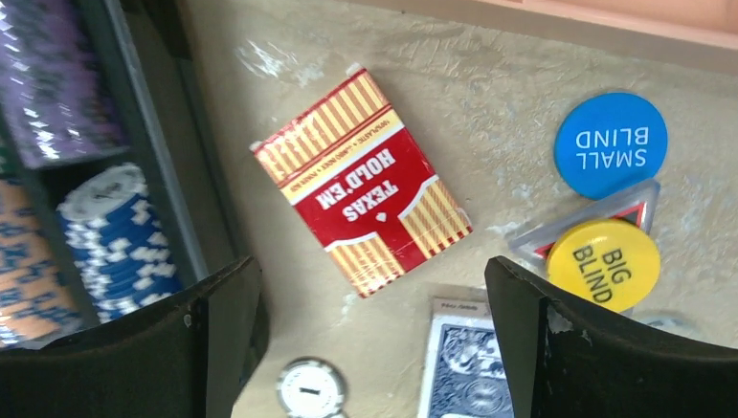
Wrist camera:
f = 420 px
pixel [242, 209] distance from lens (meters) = 0.224
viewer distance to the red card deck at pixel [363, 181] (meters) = 0.191
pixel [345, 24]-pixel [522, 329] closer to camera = pixel [522, 329]
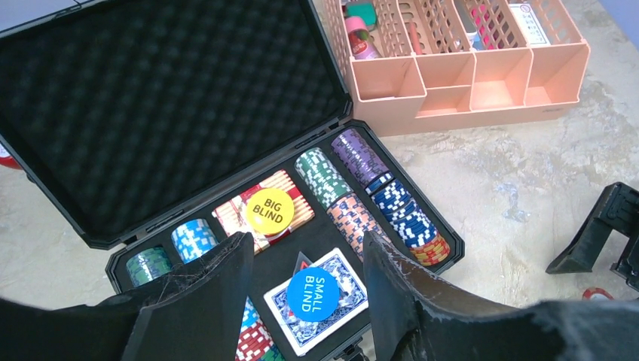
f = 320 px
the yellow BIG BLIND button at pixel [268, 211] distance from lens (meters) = 0.334
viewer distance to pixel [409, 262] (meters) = 0.104
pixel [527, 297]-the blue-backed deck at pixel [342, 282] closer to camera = blue-backed deck at pixel [342, 282]
